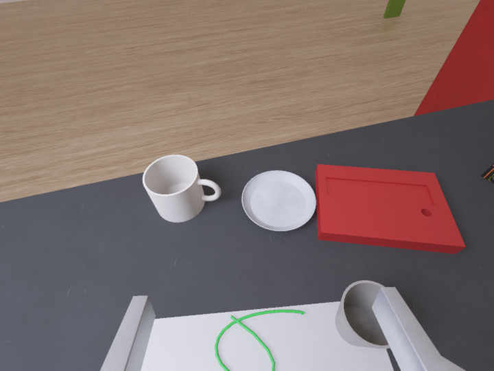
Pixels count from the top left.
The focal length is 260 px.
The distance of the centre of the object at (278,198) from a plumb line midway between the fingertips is 9.8 inches.
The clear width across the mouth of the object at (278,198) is 5.2 inches.
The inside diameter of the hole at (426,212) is 0.6 inches.
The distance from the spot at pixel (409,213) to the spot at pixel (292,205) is 7.7 inches.
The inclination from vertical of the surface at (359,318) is 90 degrees.
